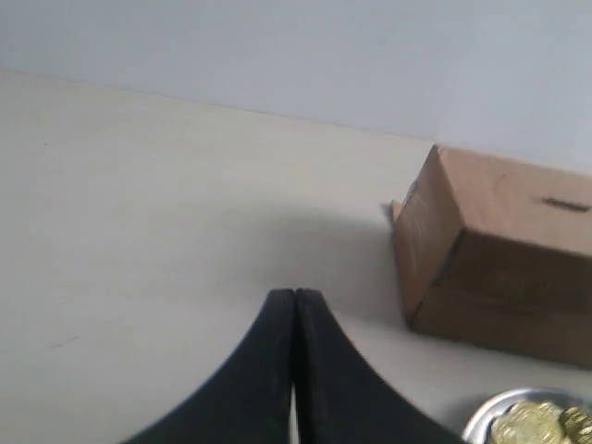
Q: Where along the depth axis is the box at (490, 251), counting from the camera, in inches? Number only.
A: 12.7
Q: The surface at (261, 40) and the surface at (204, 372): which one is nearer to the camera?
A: surface at (204, 372)
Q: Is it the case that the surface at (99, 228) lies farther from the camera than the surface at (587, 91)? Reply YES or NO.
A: NO
